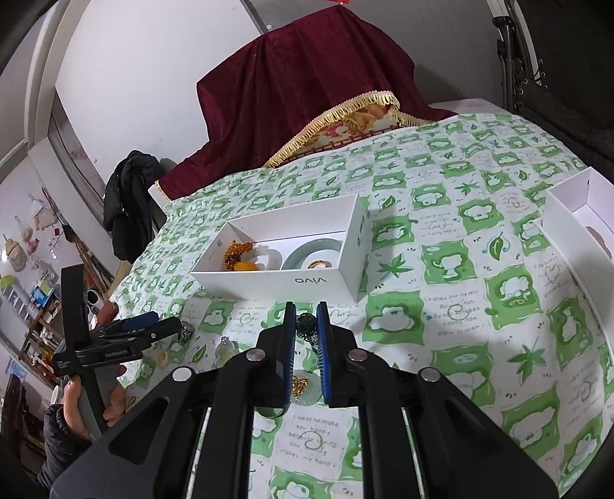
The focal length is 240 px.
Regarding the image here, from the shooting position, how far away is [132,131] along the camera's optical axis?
924 mm

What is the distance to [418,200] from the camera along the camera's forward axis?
23.6 cm

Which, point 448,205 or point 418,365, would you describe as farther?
point 448,205

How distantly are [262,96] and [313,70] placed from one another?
12.3 centimetres

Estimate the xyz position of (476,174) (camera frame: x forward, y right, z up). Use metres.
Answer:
(0.219, 0.207, 0.094)

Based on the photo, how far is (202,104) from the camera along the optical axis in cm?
46.3

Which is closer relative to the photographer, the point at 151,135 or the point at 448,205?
the point at 448,205

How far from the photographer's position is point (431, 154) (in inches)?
11.46

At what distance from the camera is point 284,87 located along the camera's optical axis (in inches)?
15.54

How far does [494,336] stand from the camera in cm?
10.8

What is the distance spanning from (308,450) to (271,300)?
14.2 cm

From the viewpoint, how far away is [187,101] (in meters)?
0.780

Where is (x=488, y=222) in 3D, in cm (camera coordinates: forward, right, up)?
(16.9, 17.0, 2.7)

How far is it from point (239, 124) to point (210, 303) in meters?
0.396

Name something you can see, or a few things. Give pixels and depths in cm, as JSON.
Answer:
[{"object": "dark filigree bead pendant", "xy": [306, 324], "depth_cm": 12.7}, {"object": "white cardboard box", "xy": [276, 280], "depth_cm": 19.4}]

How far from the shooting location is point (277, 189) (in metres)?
0.434

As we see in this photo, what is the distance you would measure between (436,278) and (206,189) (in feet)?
1.939

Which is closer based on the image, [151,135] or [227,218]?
[227,218]
